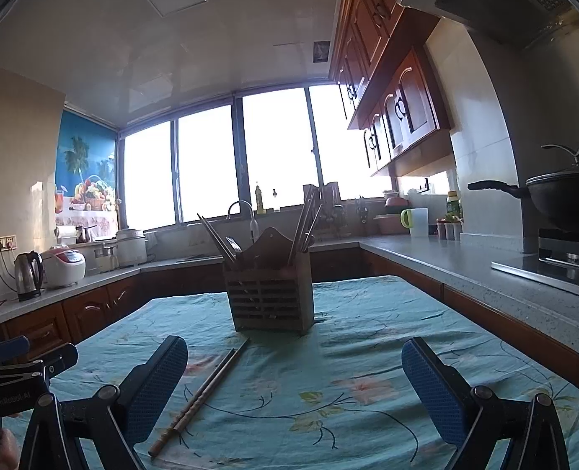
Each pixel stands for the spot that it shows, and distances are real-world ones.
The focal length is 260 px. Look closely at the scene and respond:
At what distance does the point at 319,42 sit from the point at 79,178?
7.301 feet

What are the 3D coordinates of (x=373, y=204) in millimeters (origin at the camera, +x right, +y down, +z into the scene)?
(622, -232, 1839)

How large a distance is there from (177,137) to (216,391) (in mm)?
2521

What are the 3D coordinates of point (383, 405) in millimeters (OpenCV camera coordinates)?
(91, 162, 196)

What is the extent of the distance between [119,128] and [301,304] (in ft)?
9.577

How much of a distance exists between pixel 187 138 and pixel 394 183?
1967 millimetres

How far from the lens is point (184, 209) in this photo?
2269 mm

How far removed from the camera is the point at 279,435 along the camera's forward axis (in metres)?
0.177

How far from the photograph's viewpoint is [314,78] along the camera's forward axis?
6.907 feet

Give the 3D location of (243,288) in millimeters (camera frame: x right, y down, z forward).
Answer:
(-82, 93, 446)

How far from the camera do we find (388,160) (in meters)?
1.495

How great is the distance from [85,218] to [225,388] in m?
2.255

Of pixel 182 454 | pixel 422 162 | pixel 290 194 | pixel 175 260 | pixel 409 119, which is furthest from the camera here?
pixel 290 194

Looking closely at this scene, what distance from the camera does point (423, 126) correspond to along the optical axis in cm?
94.2

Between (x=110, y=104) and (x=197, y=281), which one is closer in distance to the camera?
(x=197, y=281)

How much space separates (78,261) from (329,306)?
4.499 ft

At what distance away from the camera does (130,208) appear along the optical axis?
228.4 cm

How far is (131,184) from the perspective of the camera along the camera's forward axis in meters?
2.280

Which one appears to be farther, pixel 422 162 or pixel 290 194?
pixel 290 194

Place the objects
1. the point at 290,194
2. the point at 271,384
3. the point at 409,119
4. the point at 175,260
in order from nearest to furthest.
the point at 271,384 < the point at 409,119 < the point at 175,260 < the point at 290,194

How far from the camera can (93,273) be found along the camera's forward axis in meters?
1.518

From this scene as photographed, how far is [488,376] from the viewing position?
185mm

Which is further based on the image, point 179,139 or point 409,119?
point 179,139
